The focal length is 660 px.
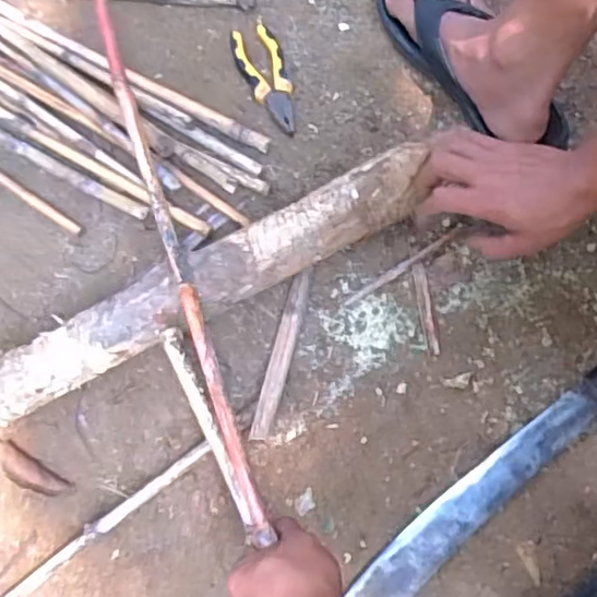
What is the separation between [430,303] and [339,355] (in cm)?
10.5

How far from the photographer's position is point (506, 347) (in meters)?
0.655

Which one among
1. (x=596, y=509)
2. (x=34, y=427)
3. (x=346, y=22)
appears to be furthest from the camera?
(x=346, y=22)

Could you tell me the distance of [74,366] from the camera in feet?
2.047

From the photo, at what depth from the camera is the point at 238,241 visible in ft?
2.005

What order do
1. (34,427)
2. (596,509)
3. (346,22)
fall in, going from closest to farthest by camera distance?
1. (596,509)
2. (34,427)
3. (346,22)

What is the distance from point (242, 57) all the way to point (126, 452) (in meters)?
0.435

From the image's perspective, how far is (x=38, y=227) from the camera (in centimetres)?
72.7

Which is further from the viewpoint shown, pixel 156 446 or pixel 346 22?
pixel 346 22

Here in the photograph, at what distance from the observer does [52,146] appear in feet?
2.361

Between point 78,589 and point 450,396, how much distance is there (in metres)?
0.388

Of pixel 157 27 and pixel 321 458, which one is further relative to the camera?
pixel 157 27

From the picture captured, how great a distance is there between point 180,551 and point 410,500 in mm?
218

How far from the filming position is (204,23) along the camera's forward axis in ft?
2.560

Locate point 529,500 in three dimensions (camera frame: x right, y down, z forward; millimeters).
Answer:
(218, 188, 623)

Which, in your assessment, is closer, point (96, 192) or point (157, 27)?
point (96, 192)

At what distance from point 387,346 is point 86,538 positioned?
0.326 metres

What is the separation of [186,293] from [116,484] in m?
0.220

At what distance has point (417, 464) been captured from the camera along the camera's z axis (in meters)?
0.642

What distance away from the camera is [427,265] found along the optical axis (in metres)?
0.666

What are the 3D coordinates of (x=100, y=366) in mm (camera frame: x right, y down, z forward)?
(-179, 60, 638)

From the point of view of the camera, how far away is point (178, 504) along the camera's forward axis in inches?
25.71

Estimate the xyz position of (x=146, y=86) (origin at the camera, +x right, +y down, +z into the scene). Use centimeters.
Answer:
(-16.2, -22.9, 71.4)
